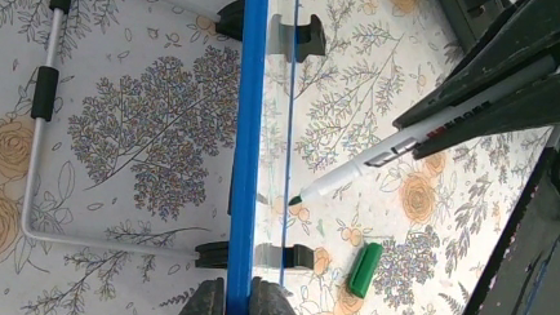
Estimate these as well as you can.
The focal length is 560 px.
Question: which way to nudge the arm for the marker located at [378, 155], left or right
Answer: right

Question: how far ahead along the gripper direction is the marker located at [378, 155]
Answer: approx. 10.0 cm

